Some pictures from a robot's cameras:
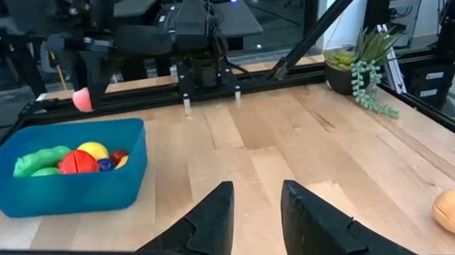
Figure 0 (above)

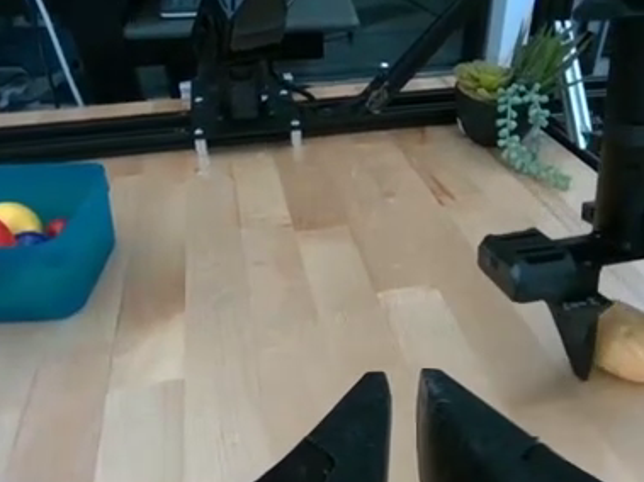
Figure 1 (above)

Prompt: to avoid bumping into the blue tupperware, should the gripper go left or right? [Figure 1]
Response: right

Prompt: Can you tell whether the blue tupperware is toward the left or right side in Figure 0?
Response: left

